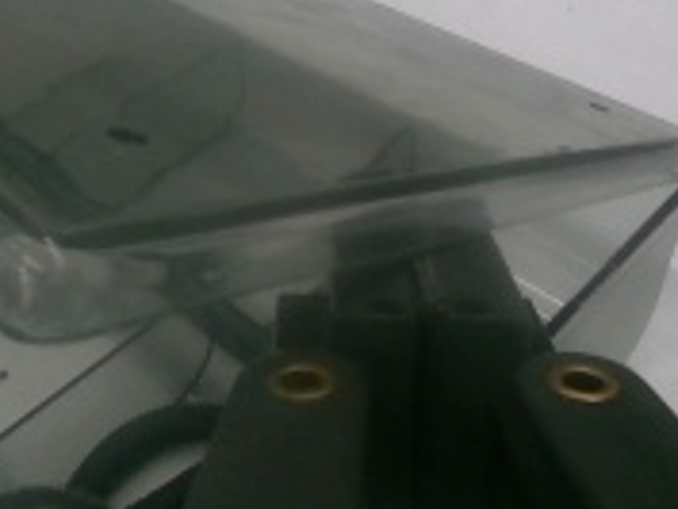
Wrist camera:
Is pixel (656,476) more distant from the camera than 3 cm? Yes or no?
yes
